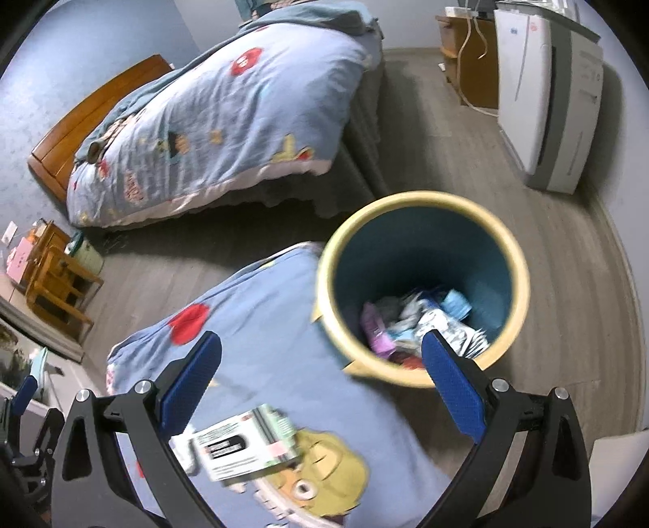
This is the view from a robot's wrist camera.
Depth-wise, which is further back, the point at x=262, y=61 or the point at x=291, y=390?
point at x=262, y=61

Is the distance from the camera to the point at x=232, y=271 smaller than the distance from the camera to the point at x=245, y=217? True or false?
True

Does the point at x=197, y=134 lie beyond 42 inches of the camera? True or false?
False

